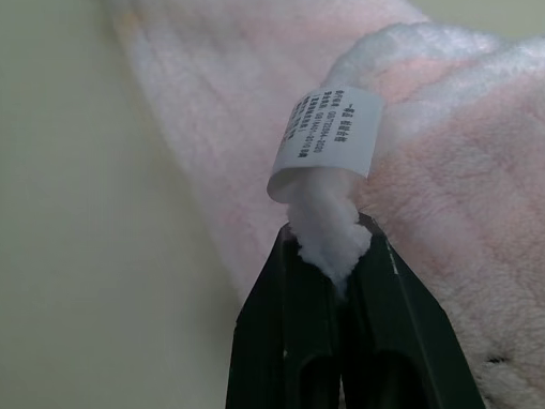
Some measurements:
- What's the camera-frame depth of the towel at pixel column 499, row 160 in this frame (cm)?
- 9.2 cm
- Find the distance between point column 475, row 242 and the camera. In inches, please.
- 3.3 in
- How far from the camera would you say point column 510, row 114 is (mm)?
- 97 mm
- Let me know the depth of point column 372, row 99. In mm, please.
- 83 mm
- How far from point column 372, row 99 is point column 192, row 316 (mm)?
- 71 mm
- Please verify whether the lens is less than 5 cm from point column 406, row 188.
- No
